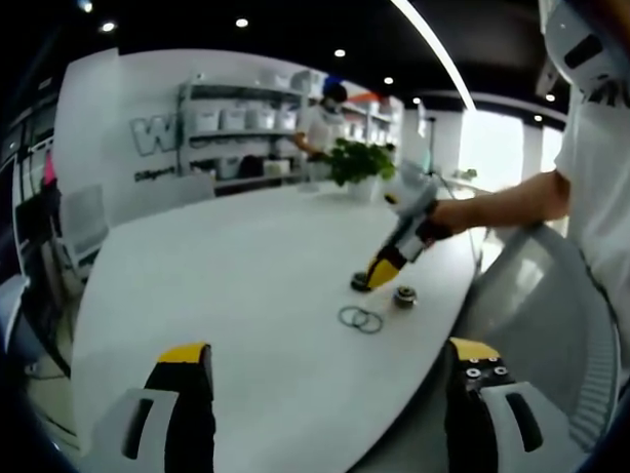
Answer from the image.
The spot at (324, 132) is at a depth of 1.71 m.
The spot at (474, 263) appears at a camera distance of 0.45 m.
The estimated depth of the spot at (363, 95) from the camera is 3.64 m.
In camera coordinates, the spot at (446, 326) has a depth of 0.27 m.
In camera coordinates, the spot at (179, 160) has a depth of 2.11 m.
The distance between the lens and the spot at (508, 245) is 0.30 m.
